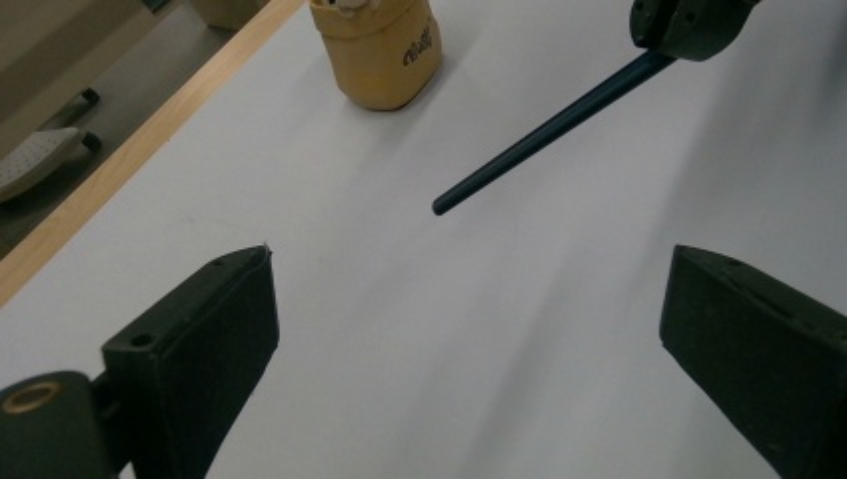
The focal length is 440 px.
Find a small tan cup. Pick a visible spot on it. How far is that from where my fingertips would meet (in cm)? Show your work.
Where the fingertips would meet: at (461, 267), depth ≈ 11.4 cm
Small tan cup: at (384, 38), depth ≈ 27.1 cm
Ahead = object depth − fingertip depth = 27.1 − 11.4 = 15.7 cm
Right of the fingertips ≈ -3.5 cm
Down from the fingertips ≈ -13.3 cm
Distance = √(ahead² + right² + down²) = √(15.7² + (-3.5)² + (-13.3)²) = 20.9 cm
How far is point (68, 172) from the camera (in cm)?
157.2
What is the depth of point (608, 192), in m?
0.232
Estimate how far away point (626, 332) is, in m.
0.194
